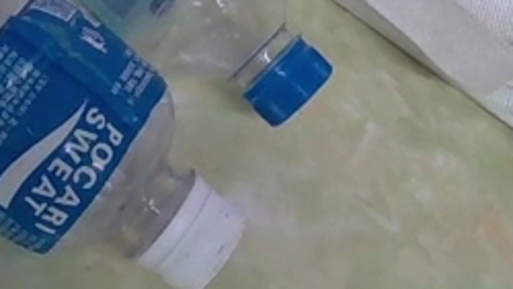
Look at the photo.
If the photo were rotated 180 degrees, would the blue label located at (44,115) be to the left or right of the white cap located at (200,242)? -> right
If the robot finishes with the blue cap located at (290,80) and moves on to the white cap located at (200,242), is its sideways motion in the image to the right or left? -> left
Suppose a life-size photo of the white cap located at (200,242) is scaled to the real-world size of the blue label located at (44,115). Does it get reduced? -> no
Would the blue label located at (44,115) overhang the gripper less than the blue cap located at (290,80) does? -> no
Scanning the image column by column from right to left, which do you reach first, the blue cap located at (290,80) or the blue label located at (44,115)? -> the blue cap
